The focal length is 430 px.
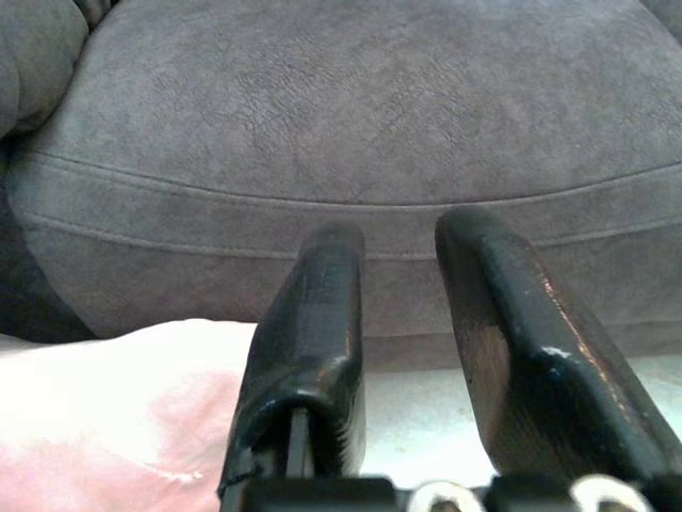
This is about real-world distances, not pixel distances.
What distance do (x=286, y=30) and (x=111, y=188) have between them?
6.23 inches

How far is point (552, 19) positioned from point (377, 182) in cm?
20.2

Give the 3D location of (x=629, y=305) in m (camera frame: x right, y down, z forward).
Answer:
(0.255, 0.051, 0.374)

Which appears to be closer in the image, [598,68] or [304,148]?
[304,148]

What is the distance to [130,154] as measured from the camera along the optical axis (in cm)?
26.0

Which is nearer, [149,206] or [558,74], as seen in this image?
[149,206]

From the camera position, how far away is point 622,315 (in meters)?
0.386

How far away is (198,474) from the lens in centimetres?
29.4

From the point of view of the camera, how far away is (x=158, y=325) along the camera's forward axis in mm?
295

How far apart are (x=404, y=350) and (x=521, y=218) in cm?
19.0

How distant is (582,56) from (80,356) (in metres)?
0.413

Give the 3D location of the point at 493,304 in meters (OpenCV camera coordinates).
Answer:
(0.023, 0.009, 0.064)

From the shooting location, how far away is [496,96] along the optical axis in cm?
28.7

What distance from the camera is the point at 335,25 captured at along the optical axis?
0.303 meters

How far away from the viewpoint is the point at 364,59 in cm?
28.9

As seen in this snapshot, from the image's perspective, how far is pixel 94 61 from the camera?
28.4 centimetres

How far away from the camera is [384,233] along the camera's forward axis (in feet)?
0.947

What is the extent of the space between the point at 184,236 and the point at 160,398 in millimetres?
106

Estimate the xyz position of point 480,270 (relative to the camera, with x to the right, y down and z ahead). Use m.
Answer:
(0.023, 0.004, 0.069)

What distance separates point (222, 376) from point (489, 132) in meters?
0.236

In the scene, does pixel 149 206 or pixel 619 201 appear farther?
pixel 619 201
